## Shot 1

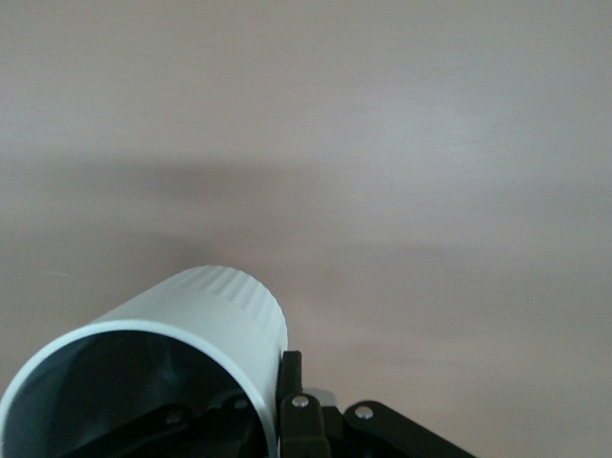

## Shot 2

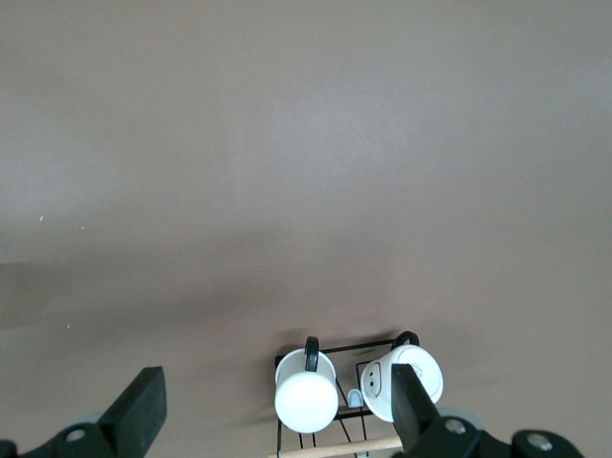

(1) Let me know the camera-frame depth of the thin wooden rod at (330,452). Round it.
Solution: 51 centimeters.
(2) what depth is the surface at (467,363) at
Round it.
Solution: 68 centimeters.
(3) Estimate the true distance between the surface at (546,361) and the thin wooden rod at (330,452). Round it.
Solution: 44 centimeters.
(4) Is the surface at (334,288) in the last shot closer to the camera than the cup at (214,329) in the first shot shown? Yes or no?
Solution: No.
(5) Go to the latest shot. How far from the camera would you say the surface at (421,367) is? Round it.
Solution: 52 centimeters.
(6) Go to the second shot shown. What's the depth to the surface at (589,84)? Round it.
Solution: 62 centimeters.
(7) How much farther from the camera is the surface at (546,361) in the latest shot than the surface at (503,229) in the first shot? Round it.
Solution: 36 centimeters.
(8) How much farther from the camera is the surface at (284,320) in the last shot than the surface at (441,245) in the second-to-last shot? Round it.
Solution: 32 centimeters.
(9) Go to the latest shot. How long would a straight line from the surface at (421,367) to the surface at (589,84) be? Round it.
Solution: 53 centimeters.
